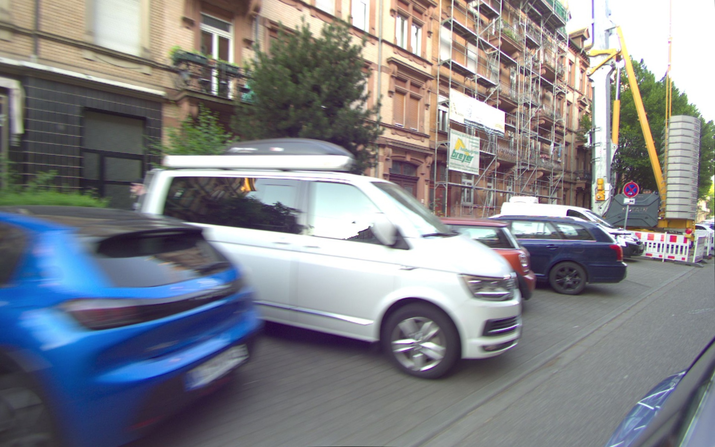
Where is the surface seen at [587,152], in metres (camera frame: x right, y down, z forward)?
(23.04, -6.29, 36.25)

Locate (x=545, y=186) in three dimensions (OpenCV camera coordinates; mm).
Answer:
(15126, -2462, 28948)

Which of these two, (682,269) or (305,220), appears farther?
(682,269)

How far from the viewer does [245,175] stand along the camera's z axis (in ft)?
14.2

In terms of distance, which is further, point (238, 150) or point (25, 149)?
point (25, 149)

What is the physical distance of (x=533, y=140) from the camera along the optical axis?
89.3ft

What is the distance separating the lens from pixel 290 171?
416cm

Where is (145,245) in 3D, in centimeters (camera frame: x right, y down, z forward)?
(-134, 17, 239)

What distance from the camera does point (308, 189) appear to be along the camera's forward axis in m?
3.95

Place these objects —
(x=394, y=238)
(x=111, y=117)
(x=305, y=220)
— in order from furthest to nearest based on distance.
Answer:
(x=111, y=117) → (x=305, y=220) → (x=394, y=238)

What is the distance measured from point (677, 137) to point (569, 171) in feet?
60.9

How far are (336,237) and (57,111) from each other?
9238mm

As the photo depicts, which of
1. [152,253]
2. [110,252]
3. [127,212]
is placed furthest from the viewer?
[127,212]

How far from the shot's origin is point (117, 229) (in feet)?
7.46

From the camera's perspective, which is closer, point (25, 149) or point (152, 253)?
point (152, 253)

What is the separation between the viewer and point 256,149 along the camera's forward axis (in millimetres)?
4721

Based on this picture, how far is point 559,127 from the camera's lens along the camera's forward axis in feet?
93.0

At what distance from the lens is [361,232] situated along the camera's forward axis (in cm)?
386

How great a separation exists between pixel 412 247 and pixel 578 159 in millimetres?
36650

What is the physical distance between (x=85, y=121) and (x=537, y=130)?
83.2 ft

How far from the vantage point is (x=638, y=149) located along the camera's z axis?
2903 centimetres

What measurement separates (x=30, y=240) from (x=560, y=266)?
7.97 metres

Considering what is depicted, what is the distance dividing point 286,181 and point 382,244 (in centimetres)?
133
